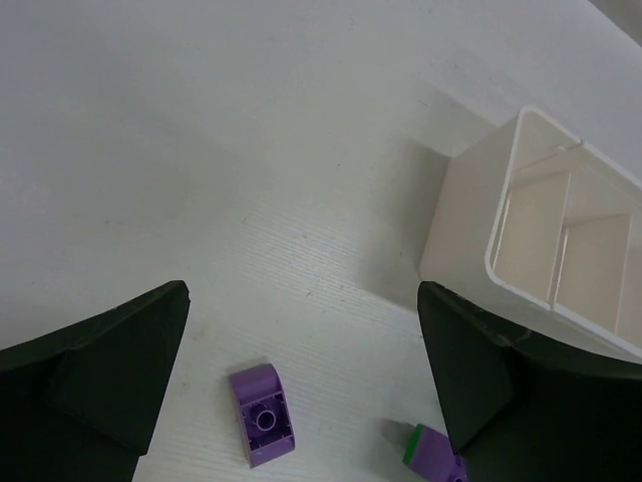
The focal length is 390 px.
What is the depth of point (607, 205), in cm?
36.0
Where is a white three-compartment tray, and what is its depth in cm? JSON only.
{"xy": [536, 236], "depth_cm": 33.7}
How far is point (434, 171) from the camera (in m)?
0.364
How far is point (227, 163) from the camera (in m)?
0.290
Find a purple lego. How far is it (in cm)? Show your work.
Pixel: (262, 407)
Endpoints: (252, 368), (273, 458)
Apparent size = √((273 - 252)² + (458 - 368)²) = 92 px
Physical size ≈ 6.0 cm
Depth = focal length · physical size / apparent size = 390 · 6.0 / 92 = 25.4 cm
